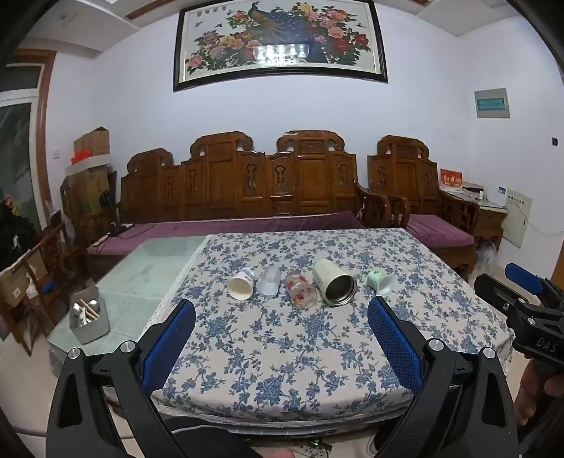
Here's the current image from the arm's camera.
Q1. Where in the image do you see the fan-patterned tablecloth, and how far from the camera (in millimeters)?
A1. no fan-patterned tablecloth in this image

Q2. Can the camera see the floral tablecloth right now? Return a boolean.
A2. true

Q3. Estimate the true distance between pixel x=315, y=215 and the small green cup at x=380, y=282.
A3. 1092 mm

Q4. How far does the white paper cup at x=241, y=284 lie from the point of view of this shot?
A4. 566 mm

